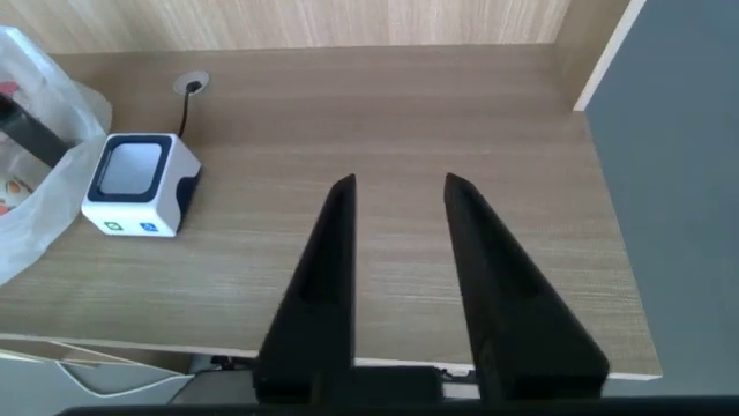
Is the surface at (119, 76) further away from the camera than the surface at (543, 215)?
Yep.
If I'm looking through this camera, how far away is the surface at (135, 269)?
~17.2 inches.
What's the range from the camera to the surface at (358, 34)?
~23.5 inches.
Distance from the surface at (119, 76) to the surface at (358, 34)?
~15.9 inches.
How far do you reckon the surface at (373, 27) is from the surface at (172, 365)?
~37.6 inches.
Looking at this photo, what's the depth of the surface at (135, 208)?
~16.3 inches.
